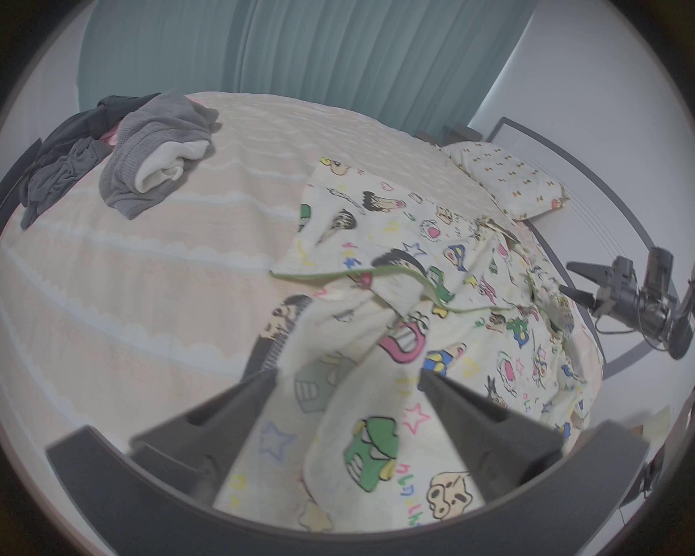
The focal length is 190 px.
Q: How far from the camera would you say the spot at pixel (x=372, y=112) is? No need to be exact.
A: approximately 105 cm
Q: How far into the scene is the spot at pixel (x=437, y=225), counting from the camera? No need to be exact.
A: approximately 28 cm
Q: Where along the depth axis is the spot at pixel (x=292, y=125), counting from the camera? No need to be exact.
A: approximately 38 cm
Q: Report the depth value at the spot at pixel (x=317, y=190). No need to be exact.
A: approximately 21 cm
Q: The spot at pixel (x=308, y=428) nearer to the lens than the spot at pixel (x=457, y=298)?
A: yes
Q: Distance of the spot at pixel (x=465, y=361) from the lens? No need to be exact.
A: approximately 14 cm
